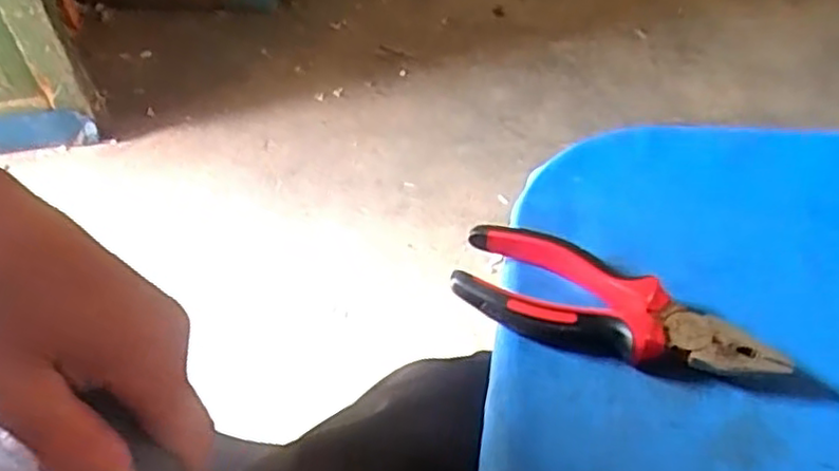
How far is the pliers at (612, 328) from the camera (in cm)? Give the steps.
Edge pixels: (468, 237), (795, 371)
Real size parallel to the image plane ~ 17.4 cm
Apparent size = sqrt((795 - 468)**2 + (371 - 237)**2) = 353 px
Focal length ~ 720 px
Distance = focal length * real size / apparent size = 720 * 17.4 / 353 = 35.5 cm
